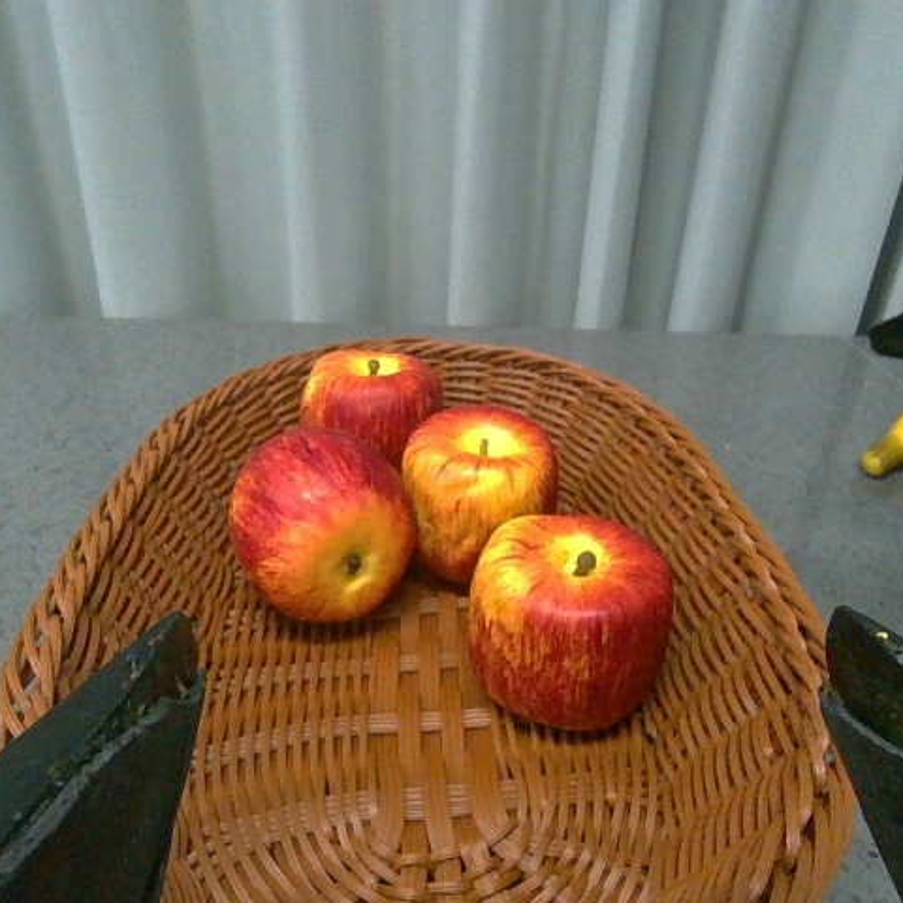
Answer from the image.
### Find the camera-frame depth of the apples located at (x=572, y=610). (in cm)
It's about 23.1 cm away.

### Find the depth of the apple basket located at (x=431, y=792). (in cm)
It's about 24.0 cm away.

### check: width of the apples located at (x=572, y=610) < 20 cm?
yes

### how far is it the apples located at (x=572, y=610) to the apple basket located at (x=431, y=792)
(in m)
Around 0.075 m, point to point.

